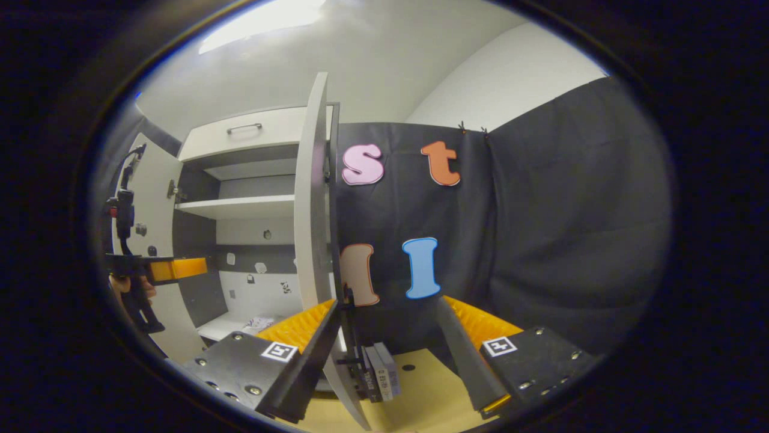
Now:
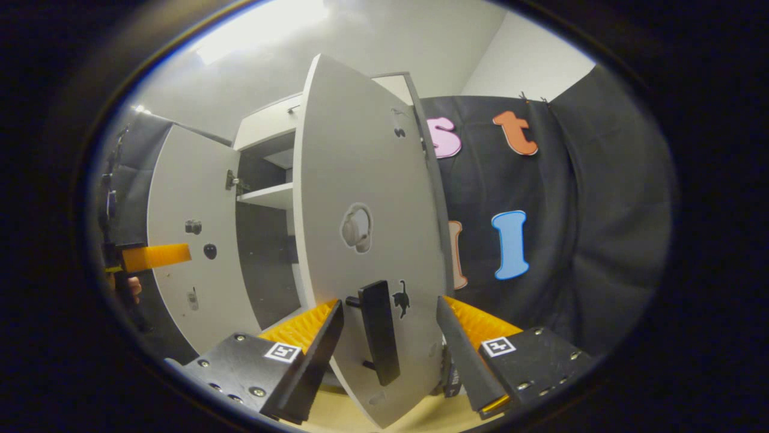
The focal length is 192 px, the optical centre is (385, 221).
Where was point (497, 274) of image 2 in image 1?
[408, 294]
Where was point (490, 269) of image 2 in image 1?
[401, 289]
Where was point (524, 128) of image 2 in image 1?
[450, 159]
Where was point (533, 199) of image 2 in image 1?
[446, 227]
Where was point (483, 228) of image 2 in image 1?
[394, 252]
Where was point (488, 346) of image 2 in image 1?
on the gripper
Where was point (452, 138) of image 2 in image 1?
[376, 166]
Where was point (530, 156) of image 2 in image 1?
[450, 186]
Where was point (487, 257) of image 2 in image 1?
[398, 278]
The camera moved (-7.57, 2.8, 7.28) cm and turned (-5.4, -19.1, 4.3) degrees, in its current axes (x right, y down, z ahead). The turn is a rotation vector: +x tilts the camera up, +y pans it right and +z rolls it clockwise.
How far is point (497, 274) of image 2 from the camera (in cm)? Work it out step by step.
Match in image 1: (408, 294)
Lens distortion: too large to triangulate
Depth by eye ≈ 63.8 cm
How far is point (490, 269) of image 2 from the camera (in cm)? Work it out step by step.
Match in image 1: (401, 289)
Lens distortion: too large to triangulate
Depth by eye ≈ 65.1 cm
